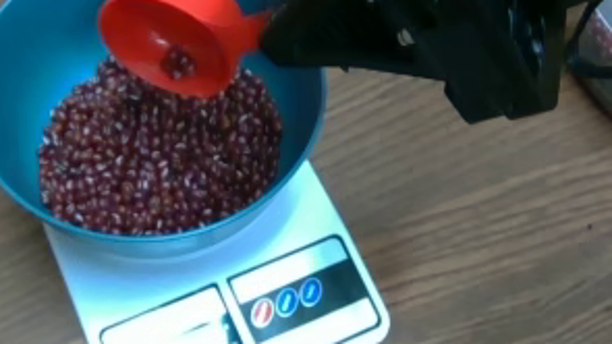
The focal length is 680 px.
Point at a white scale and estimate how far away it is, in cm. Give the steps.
Position in the image: (216, 322)
Edge pixels: (88, 339), (352, 241)
Apparent span = √((352 - 88)² + (339 - 241)²) = 282 px
Physical span ≈ 15.2 cm
Distance from the camera = focal length · physical span / apparent span = 680 · 15.2 / 282 = 36.7 cm
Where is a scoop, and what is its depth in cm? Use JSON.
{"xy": [169, 15], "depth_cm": 27.7}
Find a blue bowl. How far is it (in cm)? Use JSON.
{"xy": [40, 52], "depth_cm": 35.6}
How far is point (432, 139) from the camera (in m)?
0.421
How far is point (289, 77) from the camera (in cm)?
35.4
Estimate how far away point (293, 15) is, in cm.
24.3
